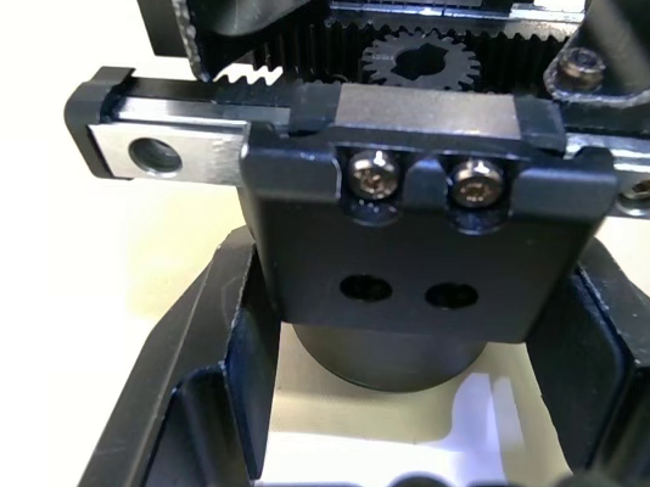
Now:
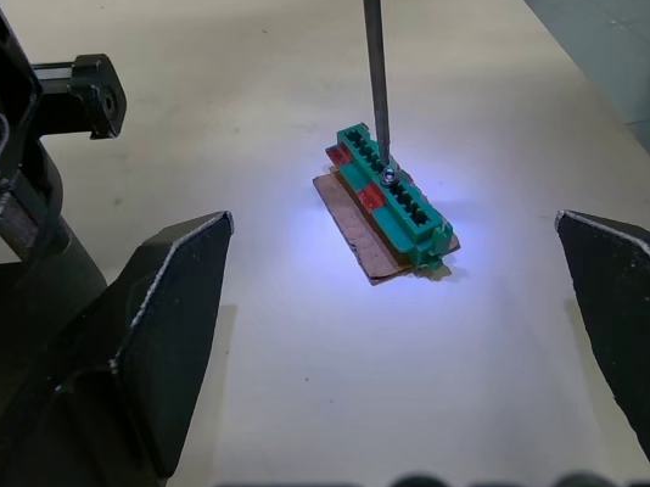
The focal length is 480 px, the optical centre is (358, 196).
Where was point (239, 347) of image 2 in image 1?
hidden
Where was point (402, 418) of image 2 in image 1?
out of view
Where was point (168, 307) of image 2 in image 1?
on the gripper
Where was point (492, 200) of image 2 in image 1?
out of view
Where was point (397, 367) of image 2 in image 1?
out of view
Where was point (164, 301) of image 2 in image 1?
on the gripper
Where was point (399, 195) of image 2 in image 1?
out of view
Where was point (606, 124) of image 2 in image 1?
out of view
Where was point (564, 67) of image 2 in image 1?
out of view
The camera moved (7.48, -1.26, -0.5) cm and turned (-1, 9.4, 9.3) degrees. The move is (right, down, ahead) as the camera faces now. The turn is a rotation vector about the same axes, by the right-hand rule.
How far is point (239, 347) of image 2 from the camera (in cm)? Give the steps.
In image 1: hidden, so can't triangulate
Estimated depth ~ 11.4 cm
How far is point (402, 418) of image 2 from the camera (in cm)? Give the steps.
In image 1: out of view, so can't triangulate
Estimated depth ~ 10.4 cm
